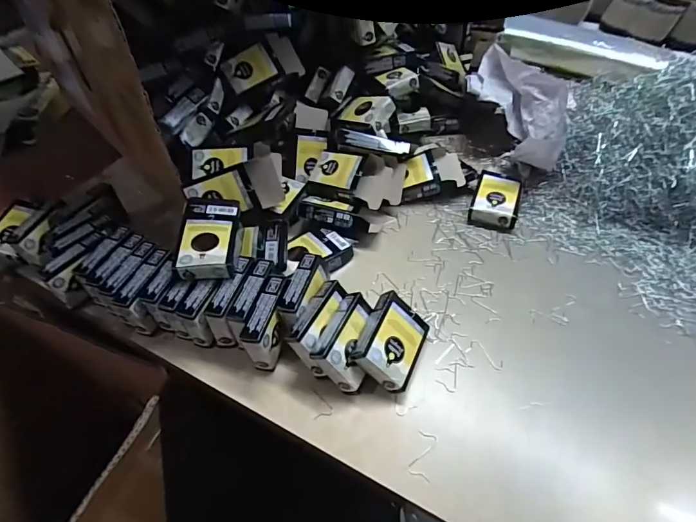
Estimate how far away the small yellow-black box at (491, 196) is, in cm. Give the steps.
Edge pixels: (503, 175), (488, 228)
True span ≈ 6.7 cm
Span in the image = √((503 - 488)² + (228 - 175)²) = 55 px
Focal length ≈ 420 px
Depth = focal length · true span / span in the image = 420 · 6.7 / 55 = 51.2 cm
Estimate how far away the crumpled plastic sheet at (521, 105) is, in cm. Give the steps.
Edge pixels: (468, 82), (566, 135)
True span ≈ 14.8 cm
Span in the image = √((566 - 468)² + (135 - 82)²) = 111 px
Depth = focal length · true span / span in the image = 420 · 14.8 / 111 = 56.0 cm
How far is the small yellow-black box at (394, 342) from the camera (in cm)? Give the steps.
Edge pixels: (409, 306), (374, 379)
True span ≈ 7.3 cm
Span in the image = √((409 - 374)² + (379 - 306)²) = 81 px
Depth = focal length · true span / span in the image = 420 · 7.3 / 81 = 37.9 cm
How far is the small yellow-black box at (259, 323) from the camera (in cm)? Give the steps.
Edge pixels: (269, 276), (263, 370)
True span ≈ 9.1 cm
Span in the image = √((269 - 263)² + (370 - 276)²) = 94 px
Depth = focal length · true span / span in the image = 420 · 9.1 / 94 = 40.7 cm
